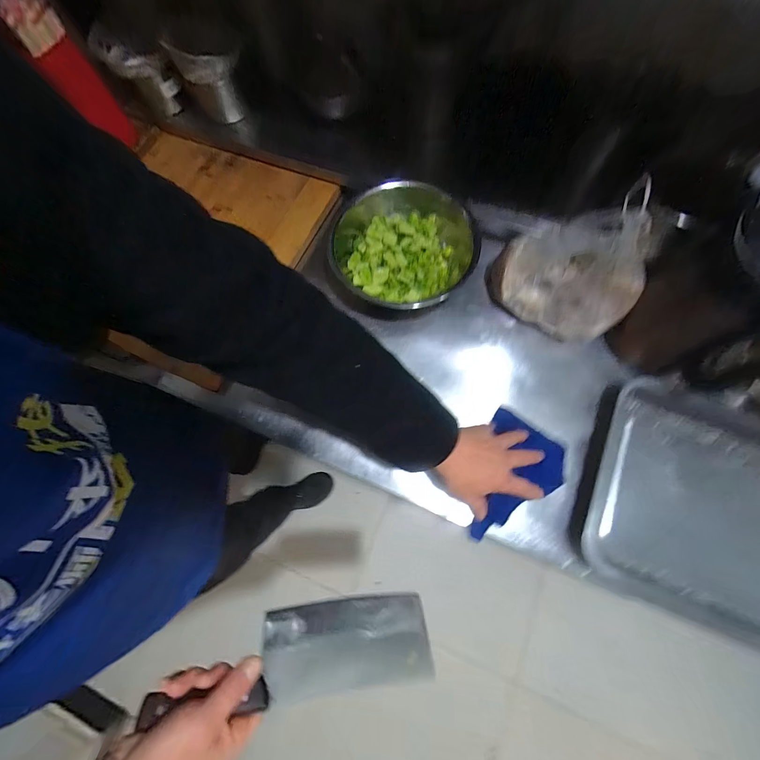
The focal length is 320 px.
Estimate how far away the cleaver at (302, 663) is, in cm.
37.9
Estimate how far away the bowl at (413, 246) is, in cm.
60.1
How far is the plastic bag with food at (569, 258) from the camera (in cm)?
50.0
